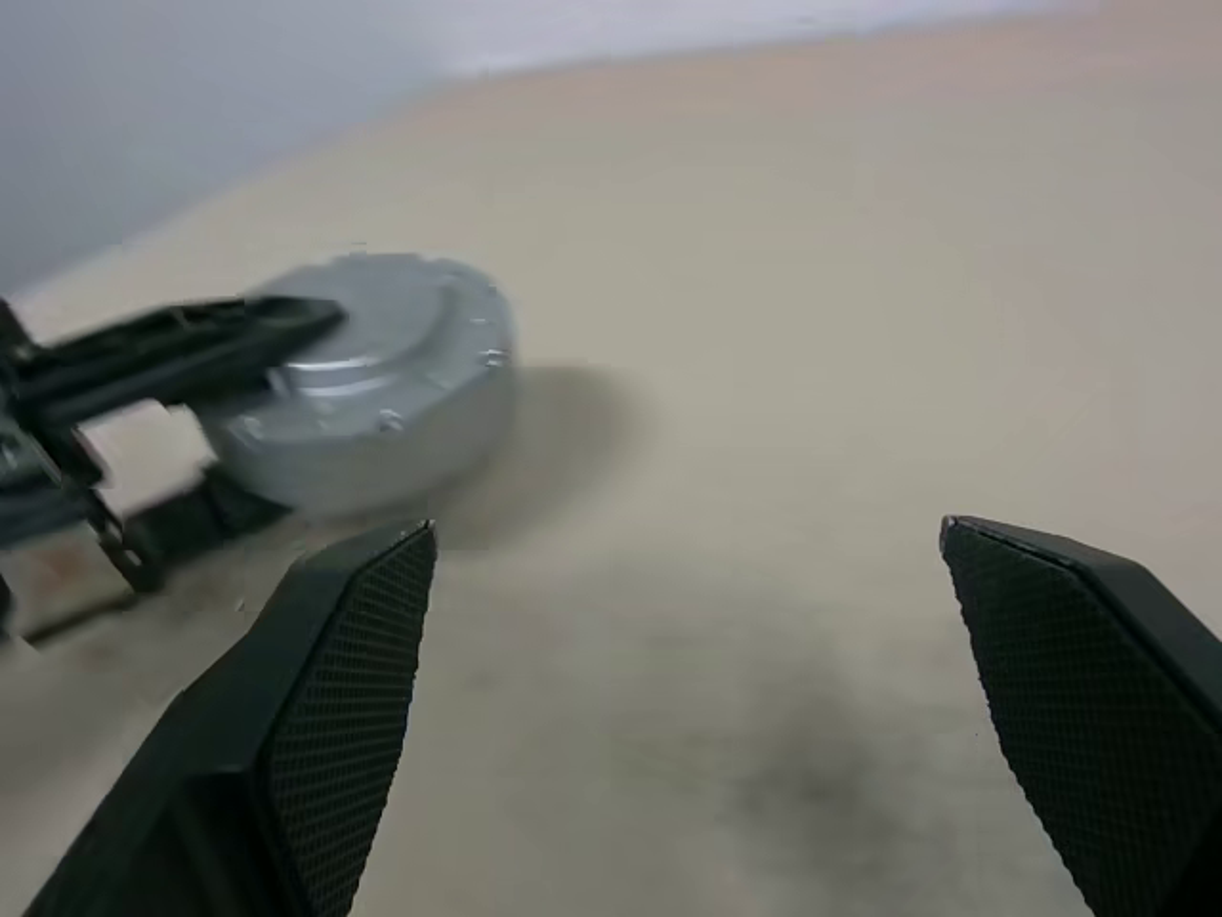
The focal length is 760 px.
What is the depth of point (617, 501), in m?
0.216
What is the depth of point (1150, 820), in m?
0.065
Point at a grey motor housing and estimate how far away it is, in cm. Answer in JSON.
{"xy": [396, 402], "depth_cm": 17.9}
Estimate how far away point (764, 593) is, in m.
0.179
